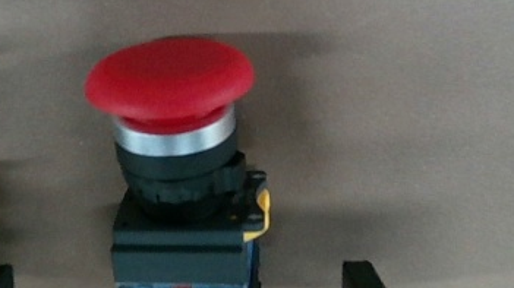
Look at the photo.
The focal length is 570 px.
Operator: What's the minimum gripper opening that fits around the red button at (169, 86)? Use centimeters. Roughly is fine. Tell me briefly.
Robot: A gripper closing on the red button at (169, 86) needs an opening of about 4 cm.
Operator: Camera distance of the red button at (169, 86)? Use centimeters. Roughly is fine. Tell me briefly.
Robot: Seen from the camera, the red button at (169, 86) lies at a depth of 12 cm.
